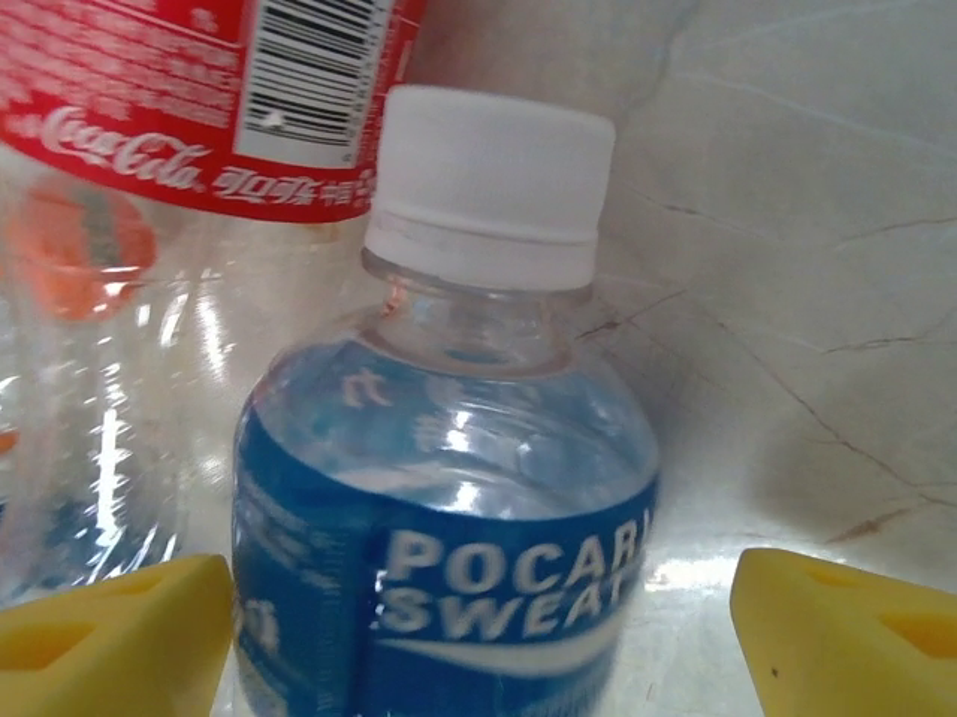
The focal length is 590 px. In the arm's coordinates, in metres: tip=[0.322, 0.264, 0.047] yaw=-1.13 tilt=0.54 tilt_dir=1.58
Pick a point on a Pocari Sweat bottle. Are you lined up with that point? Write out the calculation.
Pocari Sweat bottle: pixel (450, 508)
Where the gripper would land: (480, 581)
Error right in the image ~ 0.009 m, after correcting for the viewing angle (in raw pixels, the point is left of the landing spot)
Error up in the image ~ 0.026 m
Image right, in the arm's axes = (cos(yaw), sin(yaw)) = (cos(-1.13), sin(-1.13)) = (0.427, -0.904)
Image up, in the arm's axes = (-sin(yaw), cos(yaw)) = (0.904, 0.427)
Move = error right * image right + error up * image up = 0.009 * (0.427, -0.904) + 0.026 * (0.904, 0.427) = (0.027, 0.003) m
Goal = tip + move = (0.322, 0.264) + (0.027, 0.003) = (0.349, 0.267) m
Distance to move = sqrt(0.027**2 + 0.003**2) = 0.027 m
Lined up (within 0.02 m)? 0.027 >= 0.02, so no
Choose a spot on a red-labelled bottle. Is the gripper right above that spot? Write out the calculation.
Red-labelled bottle: pixel (195, 90)
Where the gripper would land: (480, 581)
Error right in the image ~ -0.028 m
Error up in the image ~ 0.072 m
Image right, in the arm's axes = (cos(yaw), sin(yaw)) = (cos(-1.13), sin(-1.13)) = (0.427, -0.904)
Image up, in the arm's axes = (-sin(yaw), cos(yaw)) = (0.904, 0.427)
Move = error right * image right + error up * image up = -0.028 * (0.427, -0.904) + 0.072 * (0.904, 0.427) = (0.053, 0.056) m
Goal = tip + move = (0.322, 0.264) + (0.053, 0.056) = (0.375, 0.320) m
Distance to move = sqrt(0.053**2 + 0.056**2) = 0.077 m
Lined up (within 0.02 m)? 0.077 >= 0.02, so no
